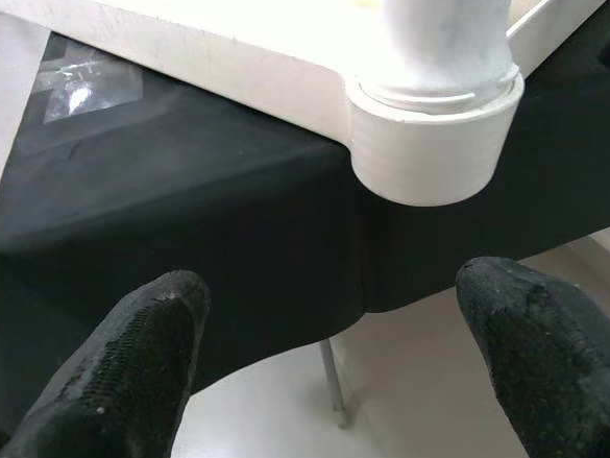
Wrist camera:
Farther one, the point at (142, 415) or the point at (69, 212)? Reply in plain English.
It's the point at (69, 212).
Which is closer to the camera if you compare the point at (181, 133) and the point at (486, 280)? Reply in plain English.
the point at (486, 280)
camera to the point at (491, 327) distance pls
Round it. Reply in plain English.
Close to 8 cm.
I'm trying to figure out if the point at (239, 147) or the point at (565, 438) is closer to the camera. Which? Reply in plain English.
That's the point at (565, 438).
What's the straight distance from the point at (142, 415) over to the point at (565, 438)? Round it. Reply in plain English.
Around 6 cm, point to point.
Distance between the point at (181, 133) and the point at (239, 147) please
Round it. Reply in plain English.
Straight line: 4 cm.
